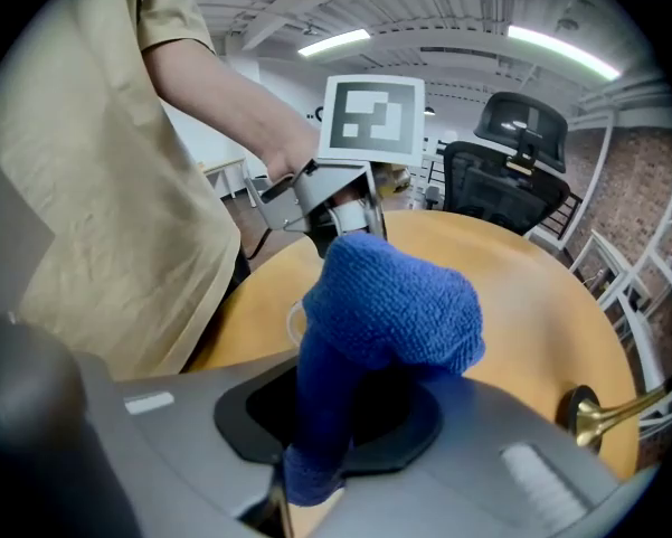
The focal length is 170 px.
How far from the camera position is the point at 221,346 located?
0.18 metres

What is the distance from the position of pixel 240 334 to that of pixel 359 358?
7.75 inches

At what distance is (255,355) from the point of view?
0.591ft

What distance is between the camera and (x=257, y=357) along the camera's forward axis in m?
0.18

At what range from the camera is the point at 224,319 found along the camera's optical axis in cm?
21.4

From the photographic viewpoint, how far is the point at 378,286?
6.3cm

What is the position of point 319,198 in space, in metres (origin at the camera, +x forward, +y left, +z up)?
(0.107, 0.011, 0.047)

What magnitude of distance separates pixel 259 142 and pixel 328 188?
95 mm

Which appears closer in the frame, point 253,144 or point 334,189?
point 334,189

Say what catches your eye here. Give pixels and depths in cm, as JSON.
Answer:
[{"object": "blue cloth", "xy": [389, 309], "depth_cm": 6.1}]

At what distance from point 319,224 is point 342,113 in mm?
96

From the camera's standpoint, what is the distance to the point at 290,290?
0.26 meters

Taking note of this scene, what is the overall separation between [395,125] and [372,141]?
0.02m

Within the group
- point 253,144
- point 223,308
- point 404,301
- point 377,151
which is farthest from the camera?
point 223,308

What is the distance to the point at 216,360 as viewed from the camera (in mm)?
171

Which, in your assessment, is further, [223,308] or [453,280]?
[223,308]

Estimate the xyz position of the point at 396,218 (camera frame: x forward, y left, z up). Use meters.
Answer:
(0.427, -0.162, 0.134)

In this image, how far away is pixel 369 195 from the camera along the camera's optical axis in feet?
0.35
